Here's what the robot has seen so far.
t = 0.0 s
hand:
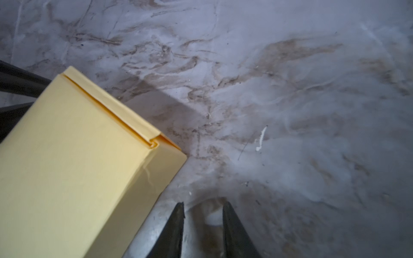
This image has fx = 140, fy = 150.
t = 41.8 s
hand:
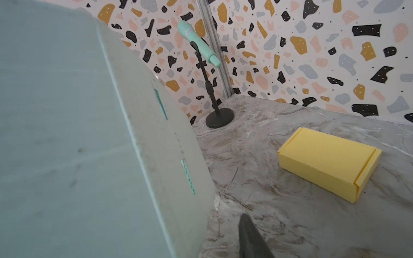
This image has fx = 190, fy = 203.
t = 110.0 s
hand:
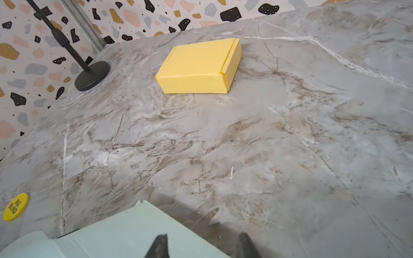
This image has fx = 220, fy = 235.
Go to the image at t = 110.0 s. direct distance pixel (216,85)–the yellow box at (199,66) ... 4.8 cm
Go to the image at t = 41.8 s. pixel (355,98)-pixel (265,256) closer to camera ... pixel (265,256)
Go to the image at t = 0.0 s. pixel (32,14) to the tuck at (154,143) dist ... 32.9 cm
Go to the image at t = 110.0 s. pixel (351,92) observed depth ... 31.5 cm
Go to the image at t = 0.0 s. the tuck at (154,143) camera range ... 8.1 cm
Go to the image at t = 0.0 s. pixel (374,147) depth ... 9.2 cm
